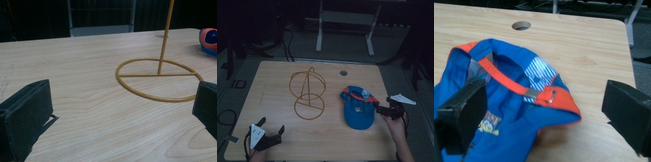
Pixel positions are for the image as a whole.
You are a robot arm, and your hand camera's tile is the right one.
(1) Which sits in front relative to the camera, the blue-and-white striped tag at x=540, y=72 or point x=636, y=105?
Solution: Point x=636, y=105, by the look of it.
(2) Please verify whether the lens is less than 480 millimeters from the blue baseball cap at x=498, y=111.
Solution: yes
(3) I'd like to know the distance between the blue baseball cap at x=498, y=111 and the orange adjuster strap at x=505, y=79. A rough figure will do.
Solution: Around 49 millimeters, point to point.
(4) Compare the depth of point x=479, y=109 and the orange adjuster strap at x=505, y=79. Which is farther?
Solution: That would be the orange adjuster strap at x=505, y=79.
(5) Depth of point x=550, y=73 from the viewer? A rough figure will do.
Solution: Its depth is about 214 millimeters.
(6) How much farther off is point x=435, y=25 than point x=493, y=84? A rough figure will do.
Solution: The gap is 156 millimeters.
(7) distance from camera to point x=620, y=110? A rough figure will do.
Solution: Close to 83 millimeters.
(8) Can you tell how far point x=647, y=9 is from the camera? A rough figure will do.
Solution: Roughly 1792 millimeters.
